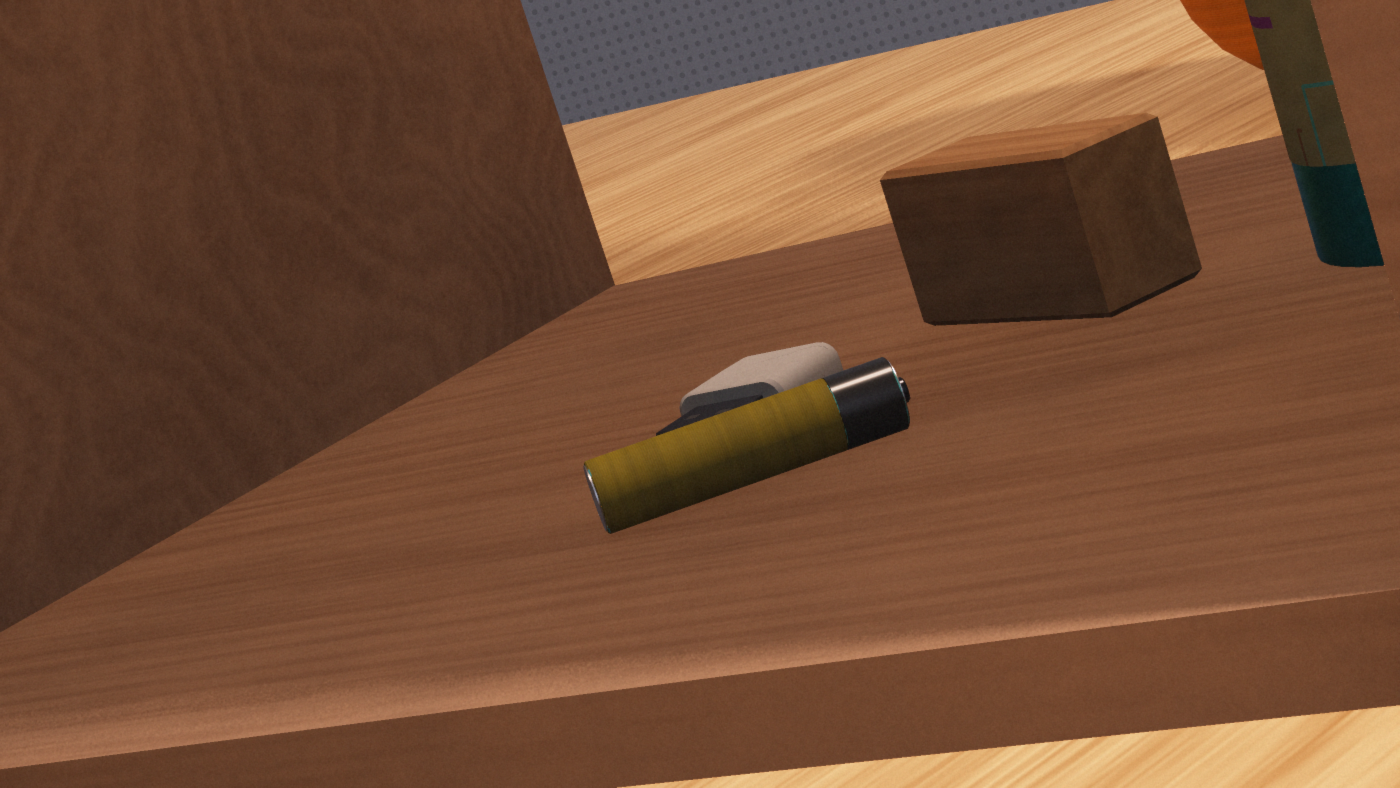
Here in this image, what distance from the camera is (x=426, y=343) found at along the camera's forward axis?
0.56 metres

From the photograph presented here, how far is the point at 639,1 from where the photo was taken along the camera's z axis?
3.75 m

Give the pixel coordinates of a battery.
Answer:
[747, 444]

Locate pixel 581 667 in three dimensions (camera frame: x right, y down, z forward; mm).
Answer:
(-14, 31, 332)

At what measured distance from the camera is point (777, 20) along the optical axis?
145.88 inches

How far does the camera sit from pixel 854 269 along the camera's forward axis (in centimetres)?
53.9

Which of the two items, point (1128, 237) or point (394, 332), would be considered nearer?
point (1128, 237)

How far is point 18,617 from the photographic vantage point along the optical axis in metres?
0.47

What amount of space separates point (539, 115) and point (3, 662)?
207 millimetres

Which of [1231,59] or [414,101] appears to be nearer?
[414,101]

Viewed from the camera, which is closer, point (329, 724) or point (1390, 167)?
point (1390, 167)

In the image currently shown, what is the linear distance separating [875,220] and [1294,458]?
350 millimetres

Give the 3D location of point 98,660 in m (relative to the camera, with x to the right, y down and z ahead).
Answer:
(-0.087, 0.039, 0.418)

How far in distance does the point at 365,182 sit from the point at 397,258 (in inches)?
0.63

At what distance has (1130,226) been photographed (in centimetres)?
42.6

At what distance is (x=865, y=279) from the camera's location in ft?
1.72

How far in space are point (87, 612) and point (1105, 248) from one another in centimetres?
16.9

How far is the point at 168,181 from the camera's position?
511 millimetres
